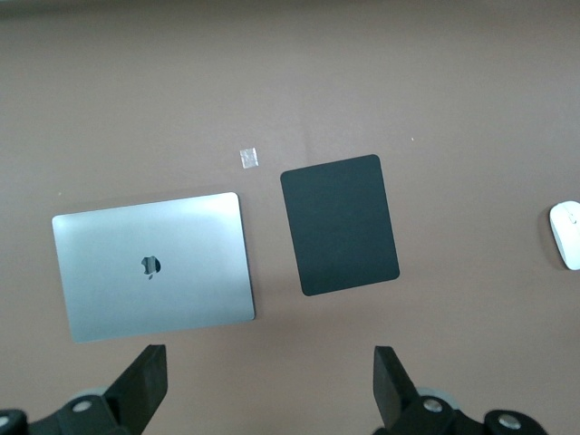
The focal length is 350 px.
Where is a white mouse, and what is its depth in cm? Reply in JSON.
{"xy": [565, 213], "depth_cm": 56.0}
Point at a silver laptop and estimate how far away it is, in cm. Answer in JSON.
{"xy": [159, 266], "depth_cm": 56.8}
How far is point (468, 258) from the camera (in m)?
0.58
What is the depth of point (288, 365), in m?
0.59
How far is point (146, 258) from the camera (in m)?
0.57
